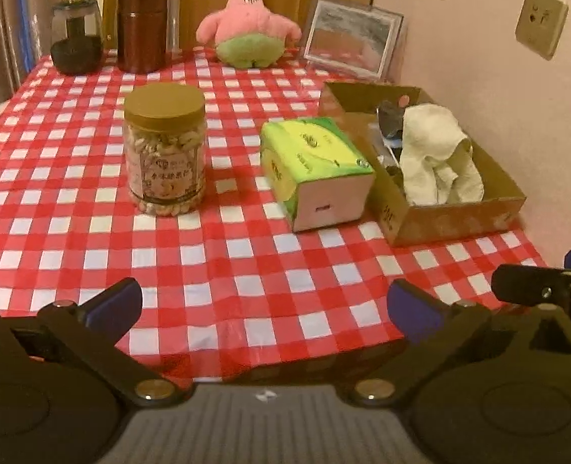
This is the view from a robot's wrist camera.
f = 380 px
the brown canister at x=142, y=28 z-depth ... 641 mm.
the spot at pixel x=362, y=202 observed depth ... 441 mm.
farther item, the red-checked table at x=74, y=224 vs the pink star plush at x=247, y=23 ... The pink star plush.
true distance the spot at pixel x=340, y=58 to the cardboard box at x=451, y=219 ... 522 mm.
